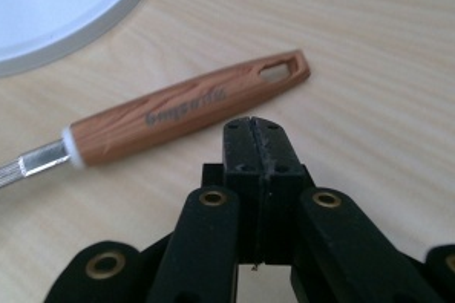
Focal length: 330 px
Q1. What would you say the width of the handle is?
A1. 2 cm

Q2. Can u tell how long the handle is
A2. 12 cm

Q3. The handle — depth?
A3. 15 cm

